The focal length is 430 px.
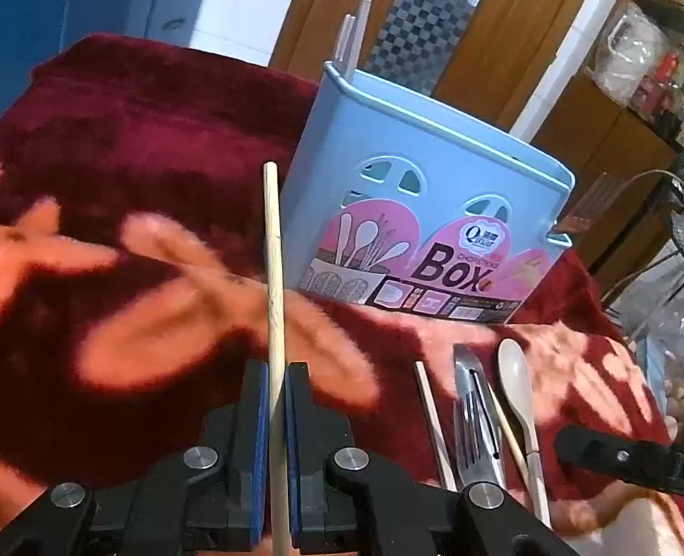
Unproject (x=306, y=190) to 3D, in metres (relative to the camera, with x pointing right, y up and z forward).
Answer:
(-0.017, 0.043, 0.206)

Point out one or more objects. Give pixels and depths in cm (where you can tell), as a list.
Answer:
- light blue utensil box [416,211]: 21.1 cm
- wooden chopstick [274,288]

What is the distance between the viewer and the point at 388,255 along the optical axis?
0.747ft

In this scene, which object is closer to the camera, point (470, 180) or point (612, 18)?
point (470, 180)

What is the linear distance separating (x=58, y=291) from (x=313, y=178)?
13.0 cm

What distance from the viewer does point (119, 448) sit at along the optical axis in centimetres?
13.2

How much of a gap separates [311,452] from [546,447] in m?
0.205

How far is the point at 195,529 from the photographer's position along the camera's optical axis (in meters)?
0.064

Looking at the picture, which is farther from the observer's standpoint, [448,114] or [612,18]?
[612,18]

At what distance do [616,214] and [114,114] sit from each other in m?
0.994

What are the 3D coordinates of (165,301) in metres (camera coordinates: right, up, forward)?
(-0.080, -0.011, 0.184)

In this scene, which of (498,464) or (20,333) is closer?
(20,333)

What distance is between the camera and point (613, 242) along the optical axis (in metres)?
0.567

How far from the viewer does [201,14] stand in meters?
1.209

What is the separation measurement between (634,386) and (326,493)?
379 mm

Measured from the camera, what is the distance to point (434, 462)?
188 millimetres

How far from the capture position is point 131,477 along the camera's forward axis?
5.01 inches

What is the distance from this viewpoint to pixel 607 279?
0.777m
